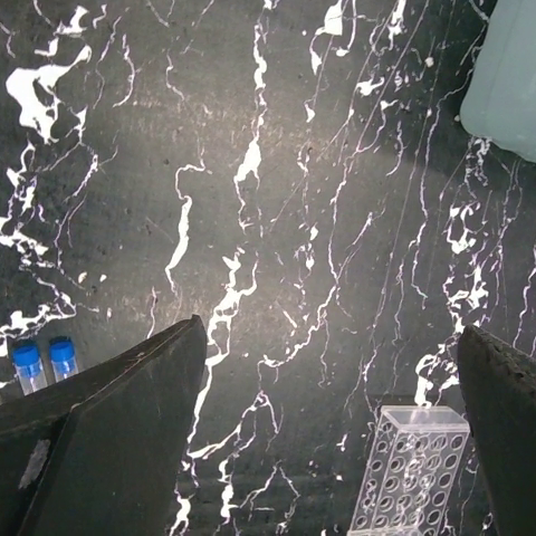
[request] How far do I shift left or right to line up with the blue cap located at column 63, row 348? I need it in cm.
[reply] 16.4 cm to the left
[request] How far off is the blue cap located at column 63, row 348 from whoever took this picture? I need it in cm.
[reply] 29.3 cm
